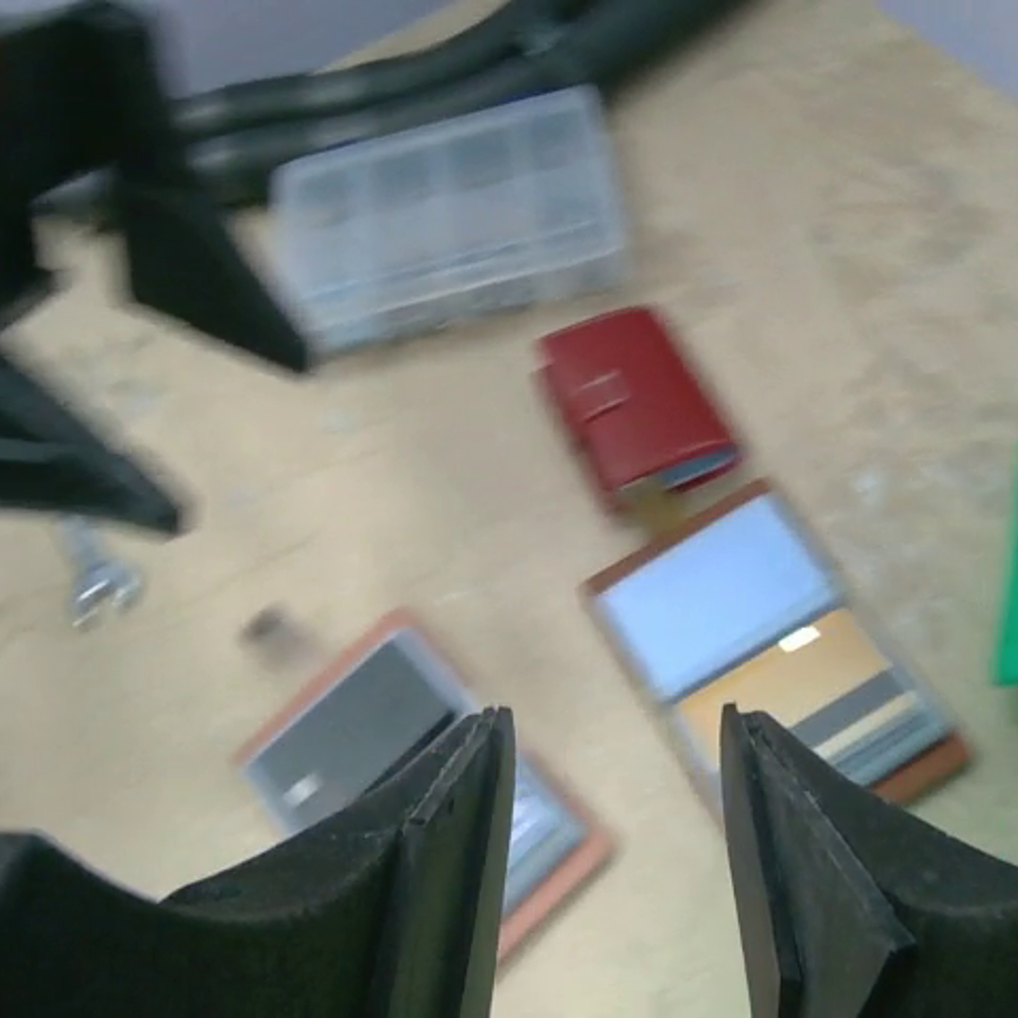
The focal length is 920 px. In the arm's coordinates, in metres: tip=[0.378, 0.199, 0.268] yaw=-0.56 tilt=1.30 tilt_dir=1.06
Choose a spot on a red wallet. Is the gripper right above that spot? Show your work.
Red wallet: at (630, 401)
Where the gripper would land: (726, 878)
Gap right in the image ≈ -0.035 m
Gap up in the image ≈ 0.220 m
Image right, in the arm's axes = (cos(yaw), sin(yaw)) = (cos(-0.56), sin(-0.56)) = (0.847, -0.531)
Image up, in the arm's axes = (-sin(yaw), cos(yaw)) = (0.531, 0.847)
Move = gap right × image right + gap up × image up = -0.035 × (0.847, -0.531) + 0.220 × (0.531, 0.847) = (0.087, 0.205) m
Target = tip + move = (0.378, 0.199) + (0.087, 0.205) = (0.465, 0.404) m
Distance to move = √(0.087² + 0.205²) = 0.223 m
Lined up (within 0.02 m)? 0.223 ≥ 0.02, so no
